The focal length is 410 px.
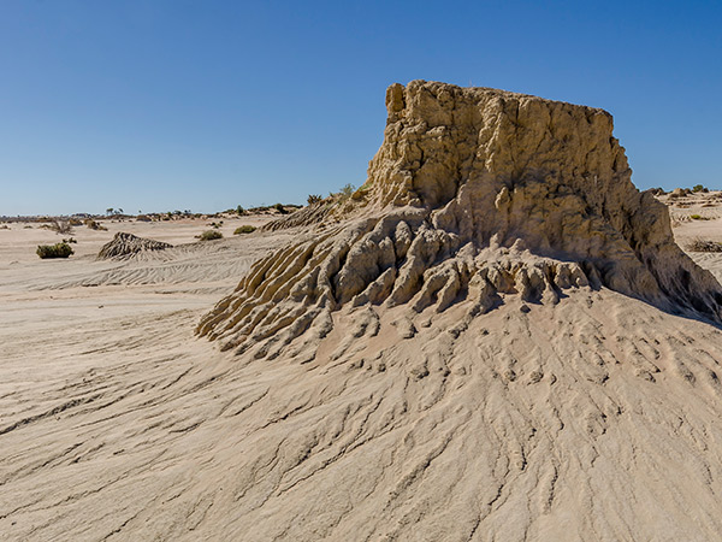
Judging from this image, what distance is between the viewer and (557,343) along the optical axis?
14.5 ft

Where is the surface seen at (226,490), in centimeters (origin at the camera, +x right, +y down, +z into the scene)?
(-103, 169, 314)

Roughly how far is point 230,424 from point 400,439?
5.29ft

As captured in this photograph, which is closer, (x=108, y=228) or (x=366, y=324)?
(x=366, y=324)

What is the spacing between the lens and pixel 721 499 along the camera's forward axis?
9.82ft

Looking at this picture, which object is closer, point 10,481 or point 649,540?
point 649,540

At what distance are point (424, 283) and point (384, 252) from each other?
0.73 metres

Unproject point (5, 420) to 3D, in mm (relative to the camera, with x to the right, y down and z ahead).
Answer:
(-3711, 1561, 4180)

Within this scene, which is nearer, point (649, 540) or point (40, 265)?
point (649, 540)

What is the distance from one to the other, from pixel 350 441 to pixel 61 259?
2238 cm

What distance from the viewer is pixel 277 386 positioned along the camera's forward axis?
4294 mm

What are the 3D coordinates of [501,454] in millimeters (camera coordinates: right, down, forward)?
(1116, 1467, 3355)

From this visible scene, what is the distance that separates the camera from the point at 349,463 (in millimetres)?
3345

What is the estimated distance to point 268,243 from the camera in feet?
67.1

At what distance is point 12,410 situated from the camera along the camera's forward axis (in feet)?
14.4

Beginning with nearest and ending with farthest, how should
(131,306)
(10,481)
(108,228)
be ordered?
1. (10,481)
2. (131,306)
3. (108,228)

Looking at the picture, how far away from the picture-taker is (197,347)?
5676mm

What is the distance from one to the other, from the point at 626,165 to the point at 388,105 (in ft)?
12.7

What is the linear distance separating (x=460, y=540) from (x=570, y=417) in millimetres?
1546

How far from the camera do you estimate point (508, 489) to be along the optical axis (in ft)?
10.1

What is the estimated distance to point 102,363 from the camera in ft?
18.2

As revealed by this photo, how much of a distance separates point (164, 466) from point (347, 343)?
212 cm

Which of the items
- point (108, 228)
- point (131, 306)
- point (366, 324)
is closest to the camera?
point (366, 324)
